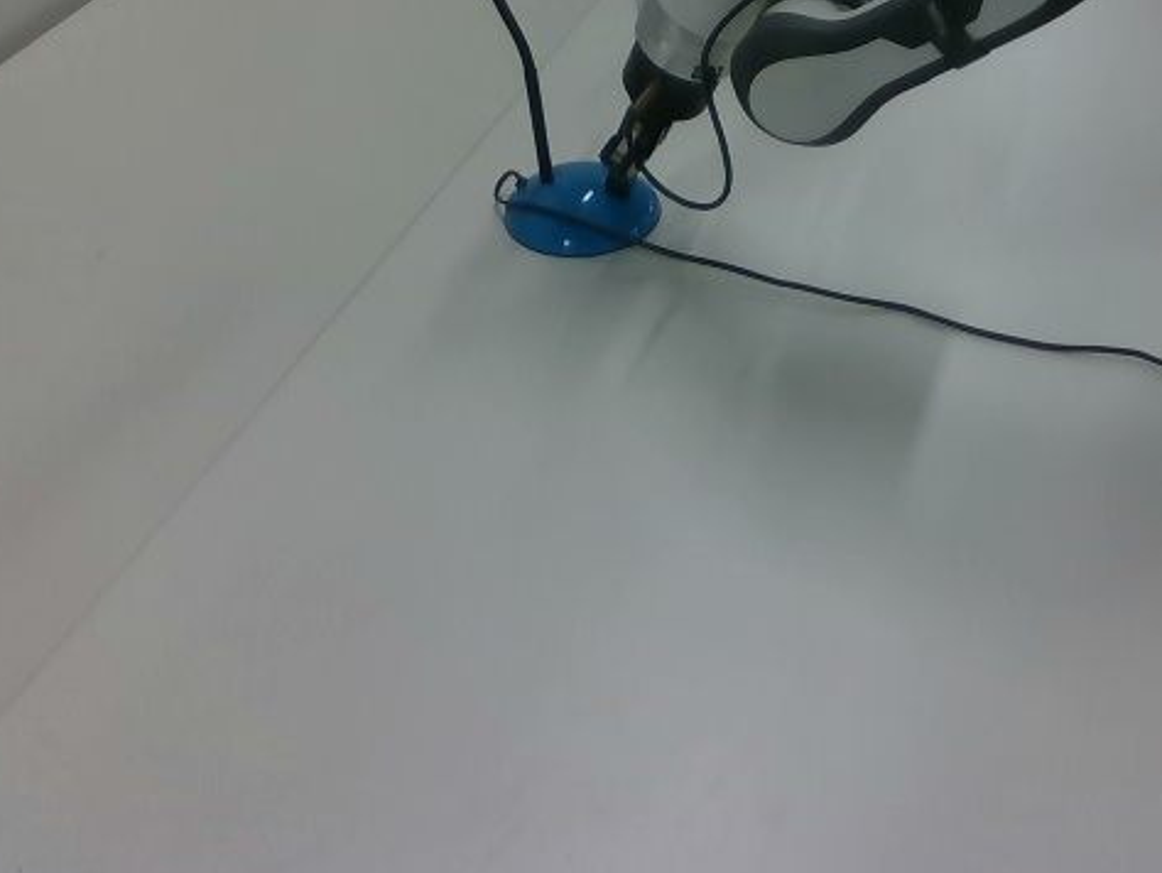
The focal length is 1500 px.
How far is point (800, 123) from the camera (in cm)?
101.0
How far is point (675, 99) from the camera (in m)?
1.17
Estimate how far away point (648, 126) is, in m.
1.19
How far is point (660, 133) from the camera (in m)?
1.22
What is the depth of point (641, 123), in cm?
119.7
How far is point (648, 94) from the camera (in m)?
1.17
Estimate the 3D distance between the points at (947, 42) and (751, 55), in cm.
13.2
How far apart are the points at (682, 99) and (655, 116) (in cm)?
2.9
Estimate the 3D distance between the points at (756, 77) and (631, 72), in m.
0.19
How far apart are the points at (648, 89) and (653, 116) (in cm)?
2.6
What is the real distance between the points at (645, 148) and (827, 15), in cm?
28.3
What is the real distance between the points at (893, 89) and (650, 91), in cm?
24.0
